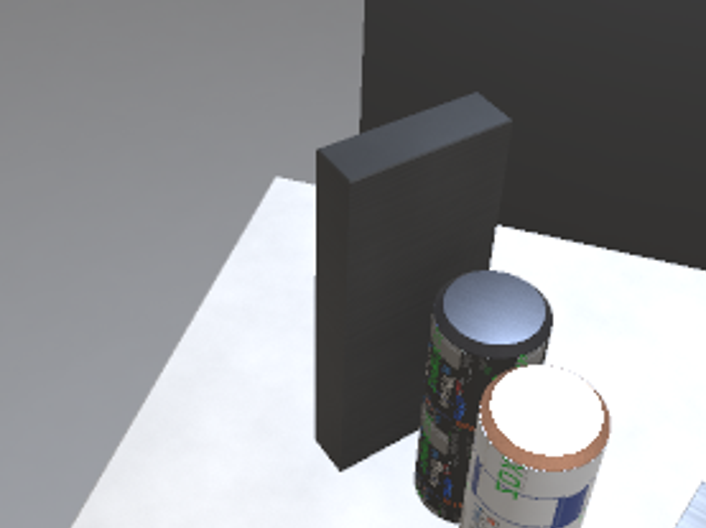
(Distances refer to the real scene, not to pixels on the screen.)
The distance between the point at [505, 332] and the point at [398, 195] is 7.4 centimeters.
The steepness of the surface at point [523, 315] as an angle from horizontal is 0°.
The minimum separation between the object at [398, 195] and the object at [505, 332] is 1.5 centimeters.
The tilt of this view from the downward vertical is 46°.
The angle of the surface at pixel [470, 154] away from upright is 0°.
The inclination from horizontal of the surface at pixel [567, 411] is 0°.
